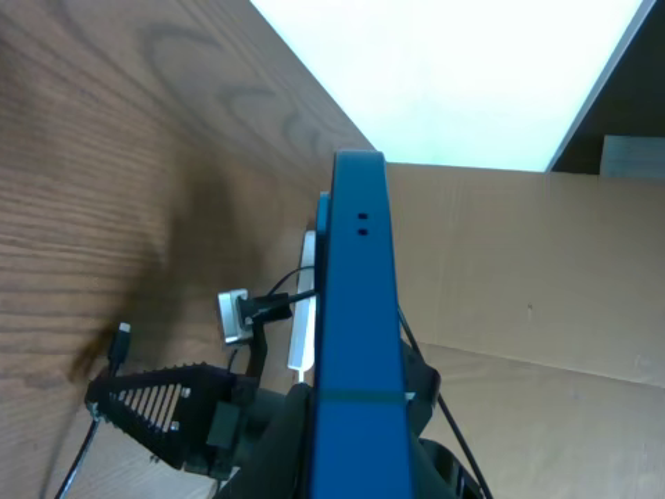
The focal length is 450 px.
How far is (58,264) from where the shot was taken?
11.27 inches

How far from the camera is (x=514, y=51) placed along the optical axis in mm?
512

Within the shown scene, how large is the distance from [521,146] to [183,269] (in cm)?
67.2

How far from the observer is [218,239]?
45.4cm

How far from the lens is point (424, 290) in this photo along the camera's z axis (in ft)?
3.322

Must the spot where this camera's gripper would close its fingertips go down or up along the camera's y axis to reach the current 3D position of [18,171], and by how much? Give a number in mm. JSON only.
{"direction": "up", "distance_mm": 78}

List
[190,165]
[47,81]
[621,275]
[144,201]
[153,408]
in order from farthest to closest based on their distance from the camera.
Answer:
[621,275], [190,165], [144,201], [153,408], [47,81]

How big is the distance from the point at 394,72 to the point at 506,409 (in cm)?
72.1

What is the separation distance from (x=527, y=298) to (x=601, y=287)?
143mm

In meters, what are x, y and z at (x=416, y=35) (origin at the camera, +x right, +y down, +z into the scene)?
(0.095, -0.241, 0.503)

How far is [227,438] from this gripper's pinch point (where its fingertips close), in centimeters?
21.9

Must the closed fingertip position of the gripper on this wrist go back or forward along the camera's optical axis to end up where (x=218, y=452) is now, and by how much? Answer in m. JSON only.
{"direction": "forward", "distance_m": 0.189}

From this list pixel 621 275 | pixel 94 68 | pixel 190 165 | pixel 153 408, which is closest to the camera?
pixel 94 68

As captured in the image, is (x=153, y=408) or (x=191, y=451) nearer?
(x=191, y=451)

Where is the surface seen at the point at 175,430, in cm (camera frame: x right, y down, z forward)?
(-10.0, 11.5, 28.7)

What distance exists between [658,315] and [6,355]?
1006mm

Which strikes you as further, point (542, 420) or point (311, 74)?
point (542, 420)

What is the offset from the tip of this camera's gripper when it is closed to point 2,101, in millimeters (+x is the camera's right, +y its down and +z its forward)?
(-177, -112, 146)

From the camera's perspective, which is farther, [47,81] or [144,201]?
[144,201]

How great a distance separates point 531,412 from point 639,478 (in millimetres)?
221

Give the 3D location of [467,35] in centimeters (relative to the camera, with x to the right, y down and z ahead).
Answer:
(15.0, -23.7, 49.1)

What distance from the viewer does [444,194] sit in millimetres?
1014

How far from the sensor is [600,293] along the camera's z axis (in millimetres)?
882

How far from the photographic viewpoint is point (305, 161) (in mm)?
634

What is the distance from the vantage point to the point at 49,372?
11.42 inches

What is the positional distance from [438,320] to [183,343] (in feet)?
2.265

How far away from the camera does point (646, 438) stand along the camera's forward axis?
84.1 centimetres
